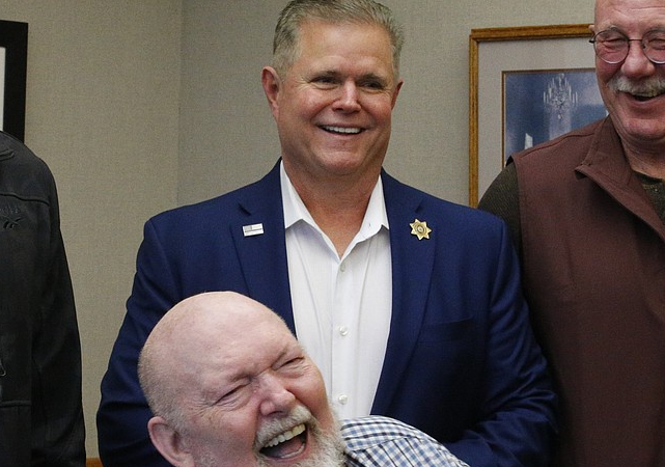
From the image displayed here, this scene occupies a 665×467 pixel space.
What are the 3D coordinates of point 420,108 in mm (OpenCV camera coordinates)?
(252, -358, 3981)

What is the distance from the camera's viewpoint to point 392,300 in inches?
95.5

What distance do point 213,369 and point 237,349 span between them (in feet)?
0.15

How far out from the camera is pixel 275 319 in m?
2.08

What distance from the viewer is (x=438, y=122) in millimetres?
3954

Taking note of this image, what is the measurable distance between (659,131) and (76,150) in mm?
2176

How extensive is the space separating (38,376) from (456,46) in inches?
78.2

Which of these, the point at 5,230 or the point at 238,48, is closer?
the point at 5,230

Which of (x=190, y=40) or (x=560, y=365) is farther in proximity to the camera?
(x=190, y=40)

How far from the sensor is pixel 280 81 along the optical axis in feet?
8.19

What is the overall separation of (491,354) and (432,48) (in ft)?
5.52

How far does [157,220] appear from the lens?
8.22 ft

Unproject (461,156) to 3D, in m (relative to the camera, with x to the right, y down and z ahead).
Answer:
(0.36, -0.22, 3.92)

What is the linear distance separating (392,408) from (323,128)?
0.51 m

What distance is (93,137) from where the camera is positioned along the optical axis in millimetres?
4135

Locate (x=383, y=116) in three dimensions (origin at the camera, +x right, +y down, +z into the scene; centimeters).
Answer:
(9, -21, 245)

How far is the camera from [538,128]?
12.4ft

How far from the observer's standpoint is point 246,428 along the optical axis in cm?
200

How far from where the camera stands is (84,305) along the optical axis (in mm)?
4117

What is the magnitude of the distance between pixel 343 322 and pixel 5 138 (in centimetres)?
67

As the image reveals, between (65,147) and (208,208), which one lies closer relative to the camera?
(208,208)
